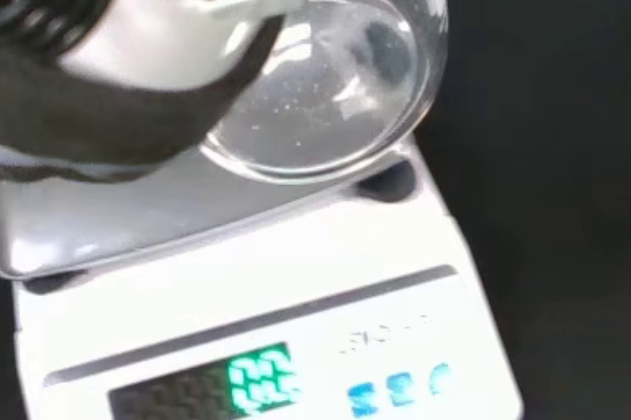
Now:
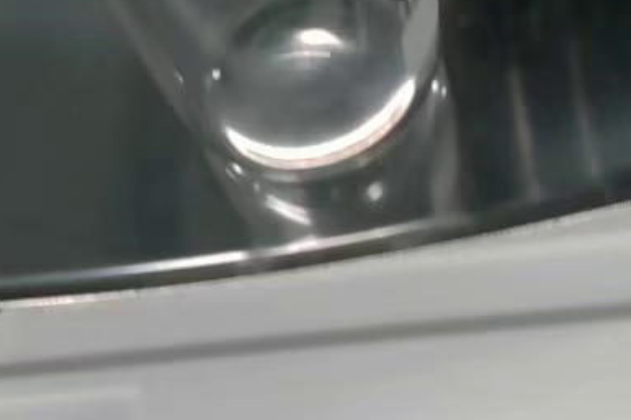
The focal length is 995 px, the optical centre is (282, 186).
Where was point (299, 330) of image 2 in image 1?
[197, 274]
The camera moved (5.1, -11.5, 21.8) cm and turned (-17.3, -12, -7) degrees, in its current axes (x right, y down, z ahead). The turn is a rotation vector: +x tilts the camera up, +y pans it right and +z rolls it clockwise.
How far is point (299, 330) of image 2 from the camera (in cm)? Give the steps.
Same point in image 1: (197, 274)
Lens distortion: small
Corrected for the turn = (197, 274) rotated by (17.3, 12, 7) degrees = (416, -29)
Disparity in y = -29 - 330 = -359 px
Pixels from centre = -29 - 186 = -215 px
Depth = (focal length × move down - pixels from centre × move ahead) / disparity = (995 × (-11.5) - (-215) × 21.8) / (-359) = (-11442.5 - (-4687)) / (-359) = -6755.5 / (-359) = 18.8 cm
